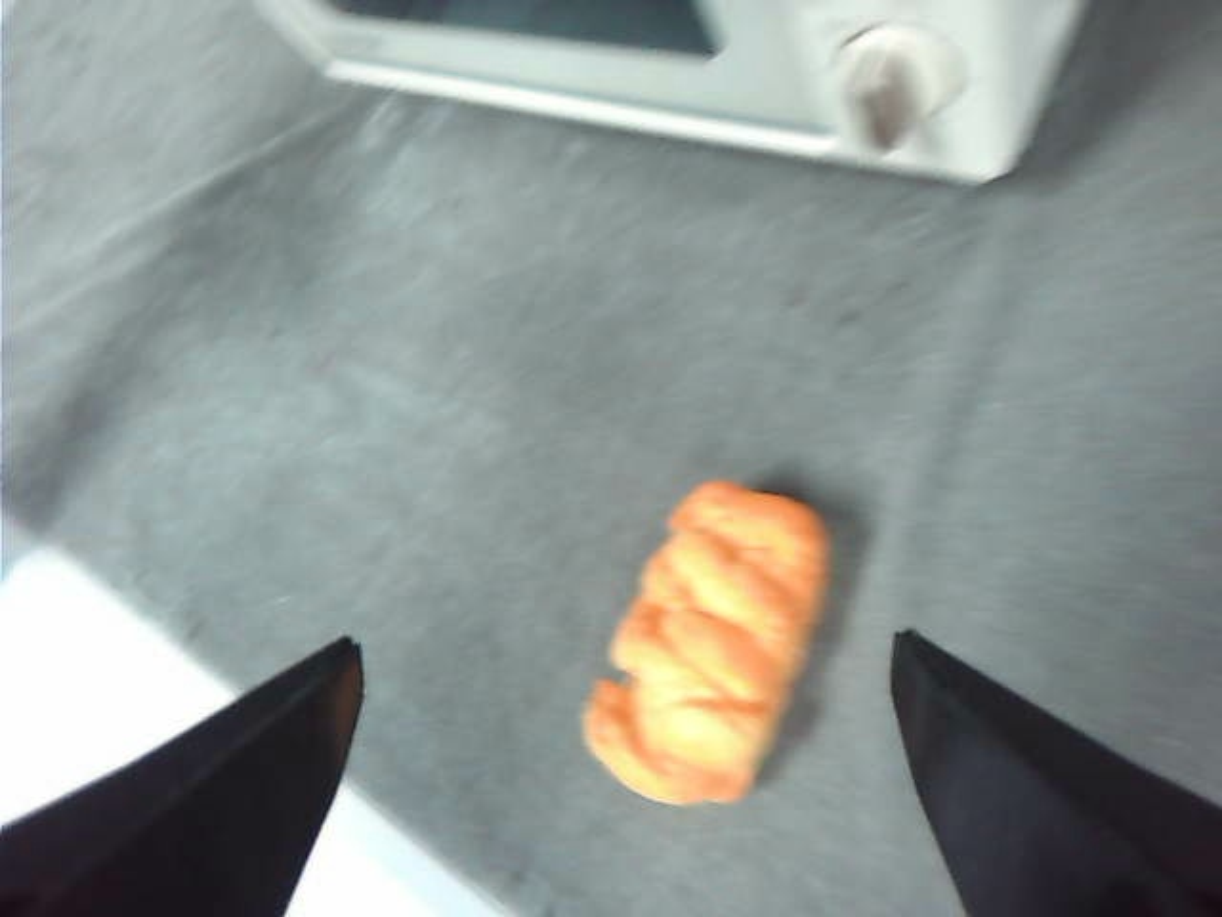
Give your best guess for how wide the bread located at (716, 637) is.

Around 0.061 meters.

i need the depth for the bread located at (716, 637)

Around 0.276 meters.

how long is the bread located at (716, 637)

Around 0.106 meters.

